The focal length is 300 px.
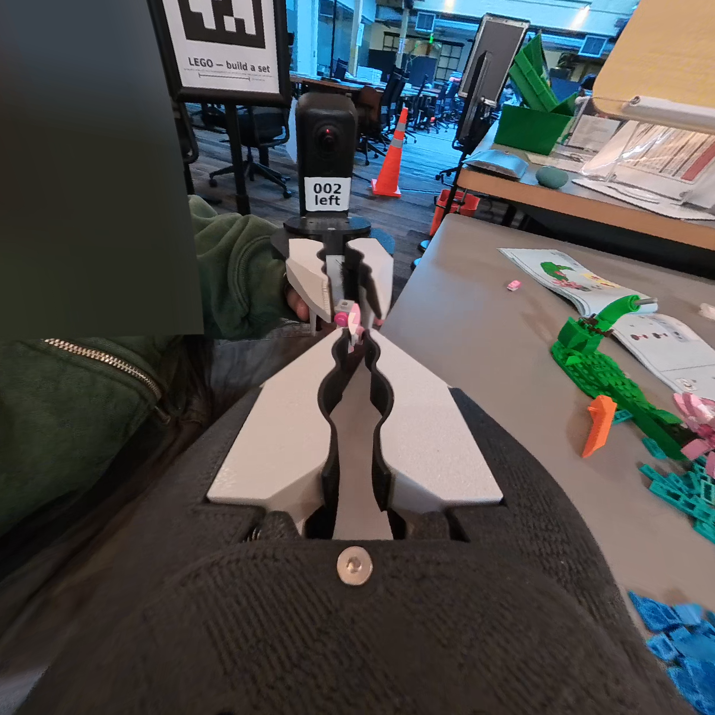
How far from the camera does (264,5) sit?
56.9cm

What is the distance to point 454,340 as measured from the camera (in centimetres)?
31.1

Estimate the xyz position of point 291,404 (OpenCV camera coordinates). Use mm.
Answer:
(-20, 14, 89)

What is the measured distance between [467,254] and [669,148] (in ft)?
1.814

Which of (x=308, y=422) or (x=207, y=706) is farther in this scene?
(x=308, y=422)

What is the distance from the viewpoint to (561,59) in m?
4.996

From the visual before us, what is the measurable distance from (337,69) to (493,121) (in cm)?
476.8

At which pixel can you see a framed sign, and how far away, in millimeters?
(226, 42), 577 millimeters

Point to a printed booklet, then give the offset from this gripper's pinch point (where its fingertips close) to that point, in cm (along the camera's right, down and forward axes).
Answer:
[580, 294], offset (29.7, -7.0, 24.6)

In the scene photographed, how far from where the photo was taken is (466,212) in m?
2.398

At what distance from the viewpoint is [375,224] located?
2462 millimetres

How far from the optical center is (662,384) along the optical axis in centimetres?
30.3

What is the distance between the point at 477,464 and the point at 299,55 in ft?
22.902

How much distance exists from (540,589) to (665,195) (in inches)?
35.41

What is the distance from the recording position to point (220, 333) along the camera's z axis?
343mm

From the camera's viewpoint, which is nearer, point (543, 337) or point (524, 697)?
point (524, 697)

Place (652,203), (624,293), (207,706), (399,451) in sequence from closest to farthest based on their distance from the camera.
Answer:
(207,706)
(399,451)
(624,293)
(652,203)

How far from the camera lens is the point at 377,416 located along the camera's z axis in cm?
22.9

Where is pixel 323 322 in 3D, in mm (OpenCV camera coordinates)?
(-30, -31, 264)
